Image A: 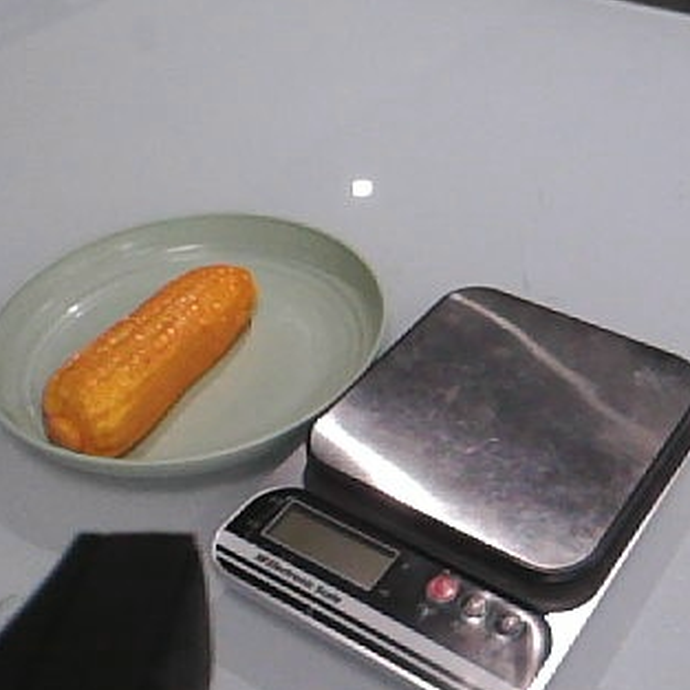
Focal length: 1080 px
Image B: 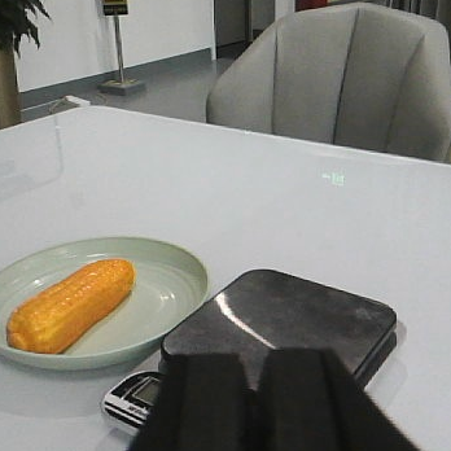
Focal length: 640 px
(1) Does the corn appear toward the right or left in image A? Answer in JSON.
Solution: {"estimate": "left"}
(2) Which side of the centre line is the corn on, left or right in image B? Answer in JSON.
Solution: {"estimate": "left"}
